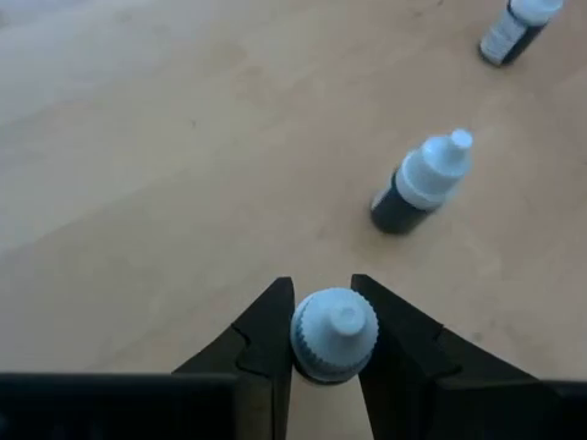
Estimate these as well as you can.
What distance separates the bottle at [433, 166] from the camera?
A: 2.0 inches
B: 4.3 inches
B
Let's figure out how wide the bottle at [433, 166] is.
0.7 inches
